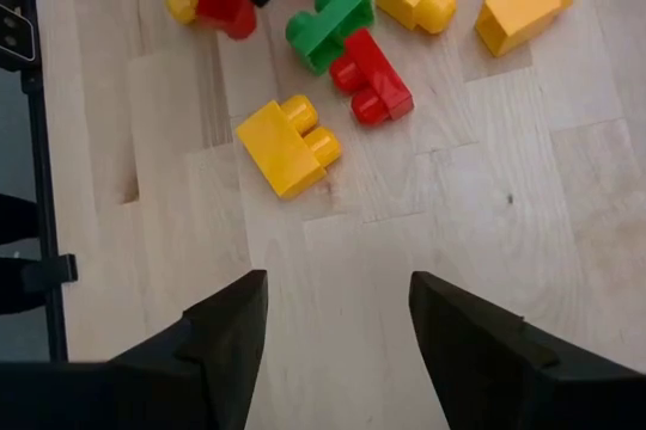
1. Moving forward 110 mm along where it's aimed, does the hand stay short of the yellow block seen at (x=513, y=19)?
yes
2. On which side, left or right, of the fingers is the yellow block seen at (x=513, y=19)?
right
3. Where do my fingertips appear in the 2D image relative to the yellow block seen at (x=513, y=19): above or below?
below
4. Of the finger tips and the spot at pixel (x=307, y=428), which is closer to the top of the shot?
the finger tips
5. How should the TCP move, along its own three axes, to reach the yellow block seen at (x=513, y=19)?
125 mm to the right / 89 mm up / 186 mm forward
